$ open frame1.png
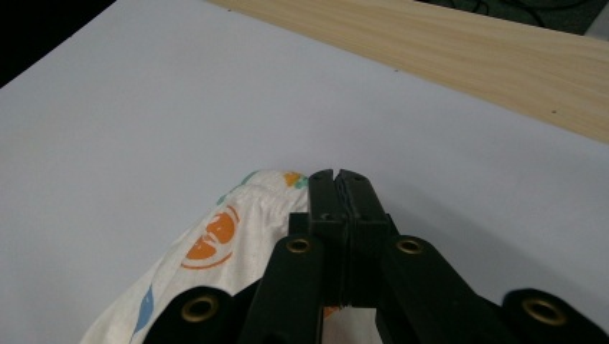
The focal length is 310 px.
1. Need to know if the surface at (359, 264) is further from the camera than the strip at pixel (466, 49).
No.
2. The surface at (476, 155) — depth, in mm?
169 mm.
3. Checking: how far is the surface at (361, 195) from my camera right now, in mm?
92 mm.
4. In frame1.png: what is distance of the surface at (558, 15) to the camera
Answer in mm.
1063 mm.
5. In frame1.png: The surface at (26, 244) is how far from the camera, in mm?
227 mm.
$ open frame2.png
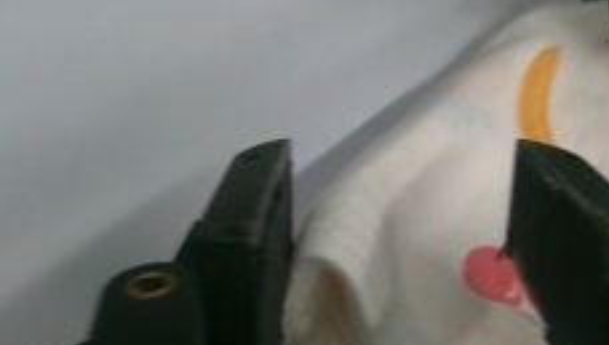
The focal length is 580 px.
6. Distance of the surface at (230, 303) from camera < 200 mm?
Yes.
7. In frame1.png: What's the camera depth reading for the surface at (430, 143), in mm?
180 mm.
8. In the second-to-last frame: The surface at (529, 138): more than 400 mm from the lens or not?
No.
